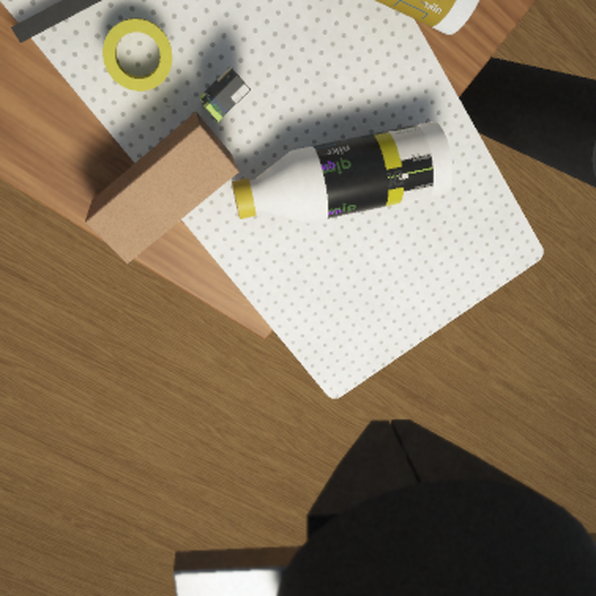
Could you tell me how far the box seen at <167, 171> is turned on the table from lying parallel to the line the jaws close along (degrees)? approximately 37°
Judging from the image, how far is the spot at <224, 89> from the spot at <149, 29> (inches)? approximately 2.8 in
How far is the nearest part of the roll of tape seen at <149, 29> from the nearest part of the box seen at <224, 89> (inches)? approximately 1.2 in
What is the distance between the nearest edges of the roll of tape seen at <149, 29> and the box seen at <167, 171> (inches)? approximately 1.3 in
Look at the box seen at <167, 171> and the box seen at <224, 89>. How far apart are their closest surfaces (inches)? approximately 0.4 in
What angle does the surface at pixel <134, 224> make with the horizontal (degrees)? approximately 0°
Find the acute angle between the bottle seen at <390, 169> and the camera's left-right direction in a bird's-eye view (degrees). approximately 9°
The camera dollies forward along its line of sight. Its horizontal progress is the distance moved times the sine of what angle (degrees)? approximately 26°
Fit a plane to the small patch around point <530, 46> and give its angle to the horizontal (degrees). approximately 0°
